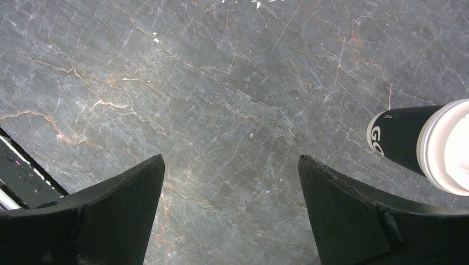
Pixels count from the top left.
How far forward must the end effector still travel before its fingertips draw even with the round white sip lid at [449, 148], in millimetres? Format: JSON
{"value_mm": 36}
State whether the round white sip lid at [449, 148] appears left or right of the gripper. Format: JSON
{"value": "right"}
